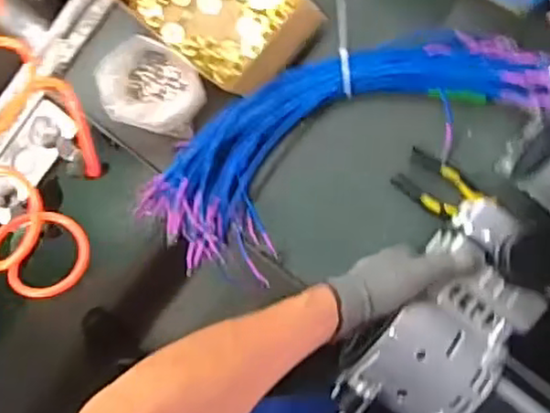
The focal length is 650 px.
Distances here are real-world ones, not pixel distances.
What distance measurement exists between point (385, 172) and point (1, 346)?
3.319 feet

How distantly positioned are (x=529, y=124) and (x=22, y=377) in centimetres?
118.3

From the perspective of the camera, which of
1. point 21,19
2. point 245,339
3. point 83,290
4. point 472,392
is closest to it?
point 245,339

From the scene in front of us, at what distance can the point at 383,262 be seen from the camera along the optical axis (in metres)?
0.608

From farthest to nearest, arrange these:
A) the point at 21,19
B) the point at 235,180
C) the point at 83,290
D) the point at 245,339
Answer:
1. the point at 83,290
2. the point at 21,19
3. the point at 235,180
4. the point at 245,339

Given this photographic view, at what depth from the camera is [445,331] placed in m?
0.603

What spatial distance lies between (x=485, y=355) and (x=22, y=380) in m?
1.119

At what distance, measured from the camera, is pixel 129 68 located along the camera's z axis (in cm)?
71.9

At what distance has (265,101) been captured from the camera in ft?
2.301

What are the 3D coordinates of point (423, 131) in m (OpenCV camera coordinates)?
(0.159, -0.081, 0.712)

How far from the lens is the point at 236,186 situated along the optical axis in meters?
0.716

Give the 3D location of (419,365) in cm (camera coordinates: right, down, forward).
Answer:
(13.0, 14.3, 60.0)

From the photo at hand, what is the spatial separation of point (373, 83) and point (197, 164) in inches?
8.09

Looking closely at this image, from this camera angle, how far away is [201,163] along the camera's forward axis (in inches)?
27.60

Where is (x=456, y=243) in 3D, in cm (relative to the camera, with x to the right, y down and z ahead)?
(16.7, 3.4, 61.4)

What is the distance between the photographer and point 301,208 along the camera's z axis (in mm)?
740

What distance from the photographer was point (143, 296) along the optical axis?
5.052ft

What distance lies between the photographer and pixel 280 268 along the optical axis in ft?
2.417

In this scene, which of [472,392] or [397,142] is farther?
[397,142]

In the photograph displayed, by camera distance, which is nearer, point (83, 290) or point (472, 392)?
point (472, 392)

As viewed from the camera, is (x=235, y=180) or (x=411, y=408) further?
(x=235, y=180)

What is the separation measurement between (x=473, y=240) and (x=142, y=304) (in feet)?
3.514

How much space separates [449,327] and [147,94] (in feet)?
1.323
